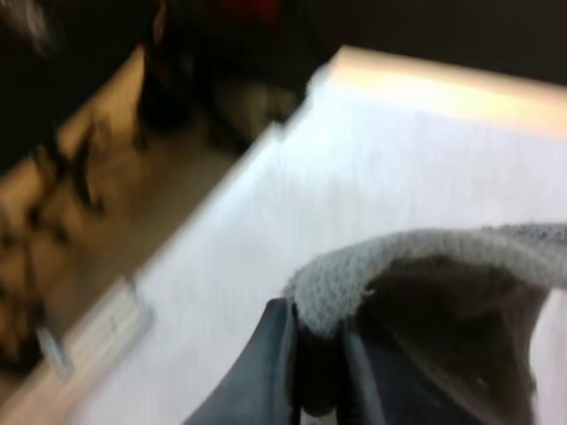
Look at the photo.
<question>I'm trying to tell which is farther from the camera, pixel 118,147 or pixel 515,149.
Options: pixel 118,147 | pixel 515,149</question>
<answer>pixel 118,147</answer>
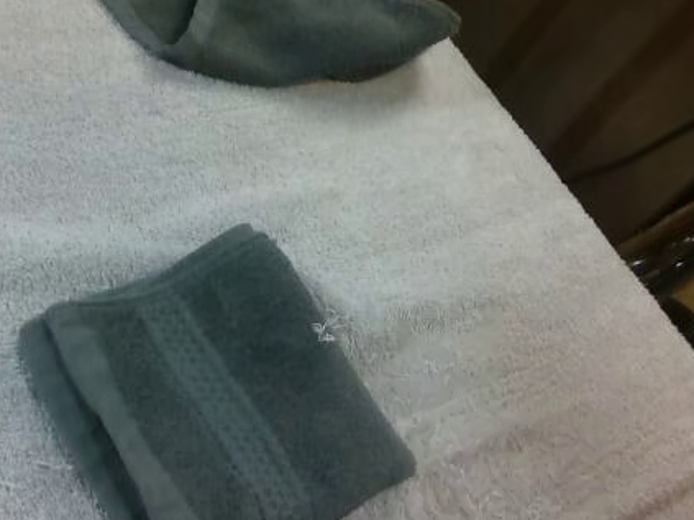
<question>I'm trying to tell which is farther from the camera, pixel 657,95 or pixel 307,483.
Options: pixel 307,483 | pixel 657,95</question>
<answer>pixel 657,95</answer>
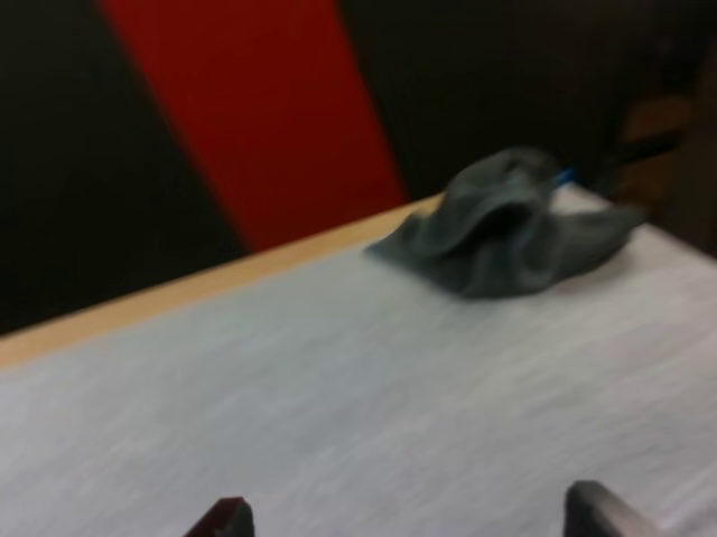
<question>I'm trying to tell which is farther from the camera, pixel 450,352 or pixel 303,208.
Options: pixel 450,352 | pixel 303,208</question>
<answer>pixel 303,208</answer>
